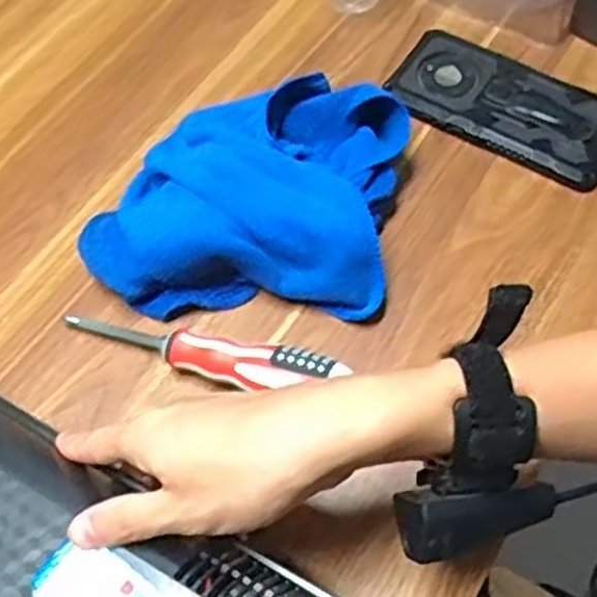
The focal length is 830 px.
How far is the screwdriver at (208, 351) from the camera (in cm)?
48.1
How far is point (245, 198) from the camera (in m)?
0.50
